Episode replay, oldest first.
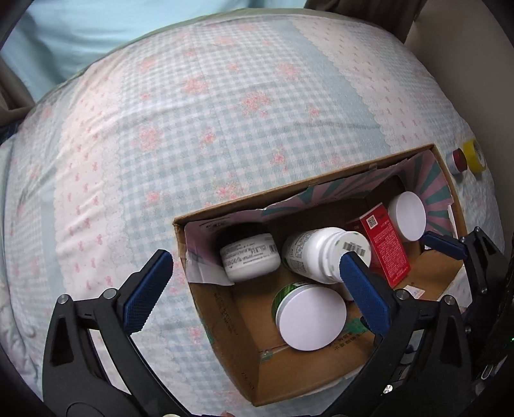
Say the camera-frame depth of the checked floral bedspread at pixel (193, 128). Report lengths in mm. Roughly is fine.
262 mm.
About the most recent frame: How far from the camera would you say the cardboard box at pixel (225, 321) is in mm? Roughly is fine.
144 mm.
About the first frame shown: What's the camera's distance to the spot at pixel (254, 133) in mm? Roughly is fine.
264 mm.
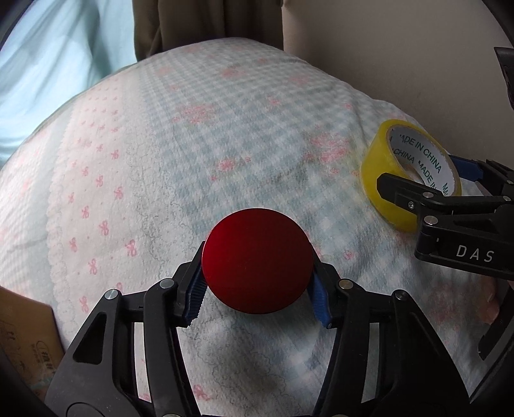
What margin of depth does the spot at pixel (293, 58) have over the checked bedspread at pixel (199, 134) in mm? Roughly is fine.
139 mm.
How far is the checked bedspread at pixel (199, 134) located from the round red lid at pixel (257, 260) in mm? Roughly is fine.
155 mm.
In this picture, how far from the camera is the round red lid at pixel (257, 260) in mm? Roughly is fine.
84 mm.
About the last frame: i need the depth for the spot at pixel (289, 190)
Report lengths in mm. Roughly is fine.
155 mm.
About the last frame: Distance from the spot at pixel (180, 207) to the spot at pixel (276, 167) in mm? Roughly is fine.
87 mm.
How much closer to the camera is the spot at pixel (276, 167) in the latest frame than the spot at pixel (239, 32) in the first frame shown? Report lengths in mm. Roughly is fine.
169 mm.
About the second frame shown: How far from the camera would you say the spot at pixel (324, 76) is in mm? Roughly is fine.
301 mm.
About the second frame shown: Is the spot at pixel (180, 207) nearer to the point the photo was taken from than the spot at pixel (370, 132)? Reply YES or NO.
YES.
